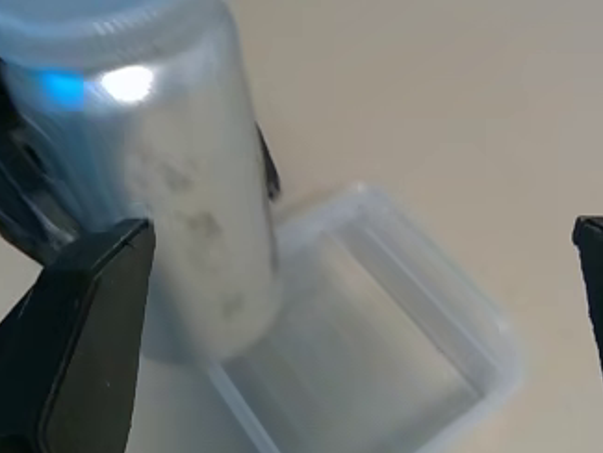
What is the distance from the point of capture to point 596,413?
0.866ft

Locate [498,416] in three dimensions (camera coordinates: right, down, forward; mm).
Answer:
(71, 69, 265)

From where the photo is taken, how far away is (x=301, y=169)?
354mm

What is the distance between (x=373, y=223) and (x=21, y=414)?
258 mm

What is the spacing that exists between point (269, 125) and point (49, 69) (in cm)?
23.5

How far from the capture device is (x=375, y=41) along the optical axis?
0.418 meters

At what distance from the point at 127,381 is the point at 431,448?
180 millimetres

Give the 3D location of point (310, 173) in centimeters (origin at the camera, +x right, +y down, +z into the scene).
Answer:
(0.5, -2.6, 35.2)

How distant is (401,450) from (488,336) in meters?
0.058

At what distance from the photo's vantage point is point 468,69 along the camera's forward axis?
1.298 feet

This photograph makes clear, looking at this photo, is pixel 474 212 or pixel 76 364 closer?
pixel 76 364

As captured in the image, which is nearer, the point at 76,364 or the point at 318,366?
the point at 76,364

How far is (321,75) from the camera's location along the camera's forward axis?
1.316 ft

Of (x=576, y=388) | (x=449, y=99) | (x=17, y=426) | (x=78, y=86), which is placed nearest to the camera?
(x=17, y=426)

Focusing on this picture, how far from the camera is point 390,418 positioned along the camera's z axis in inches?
10.49

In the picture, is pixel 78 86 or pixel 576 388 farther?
pixel 576 388

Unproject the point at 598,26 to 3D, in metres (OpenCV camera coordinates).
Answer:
(0.171, -0.115, 0.413)

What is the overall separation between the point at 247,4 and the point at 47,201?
11.90 inches

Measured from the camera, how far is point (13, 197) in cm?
18.2

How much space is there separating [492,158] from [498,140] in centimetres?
1.3

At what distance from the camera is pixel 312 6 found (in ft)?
1.459

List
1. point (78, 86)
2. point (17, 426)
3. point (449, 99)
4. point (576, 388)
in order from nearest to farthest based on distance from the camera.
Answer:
point (17, 426) < point (78, 86) < point (576, 388) < point (449, 99)

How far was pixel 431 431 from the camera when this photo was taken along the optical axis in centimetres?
26.3
